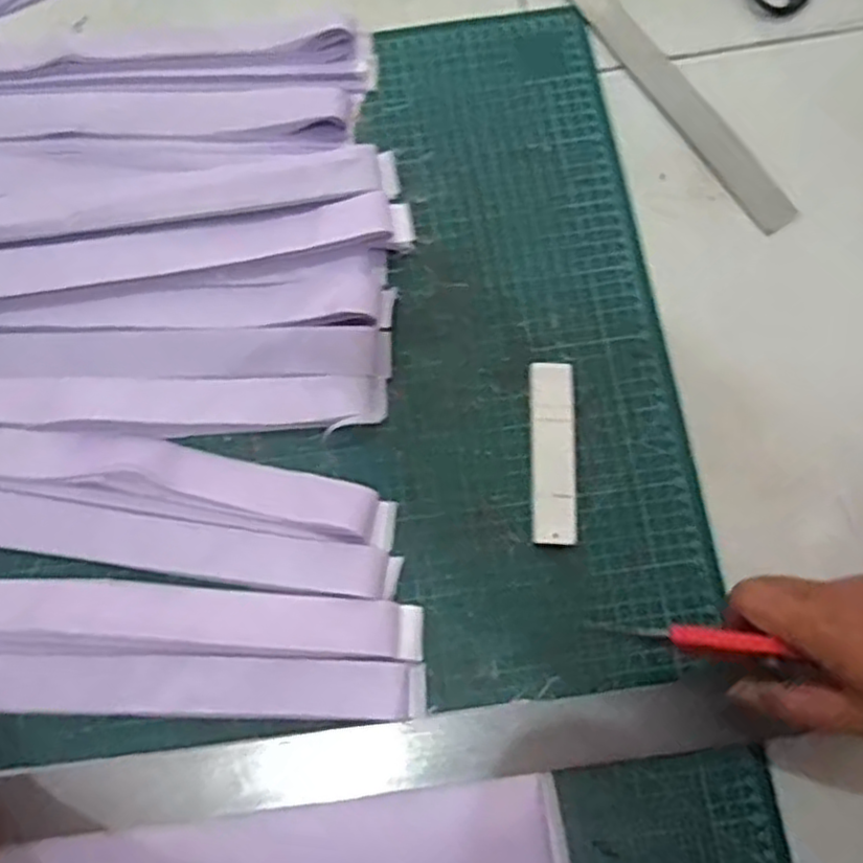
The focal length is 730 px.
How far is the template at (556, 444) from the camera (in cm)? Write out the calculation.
Endpoints: (552, 362), (555, 546)
True size: about 12.0 cm
Apparent size = sqrt((555 - 552)^2 + (546 - 362)^2) = 184 px
Distance from the camera = focal length * true size / apparent size = 730 * 12.0 / 184 = 47.6 cm
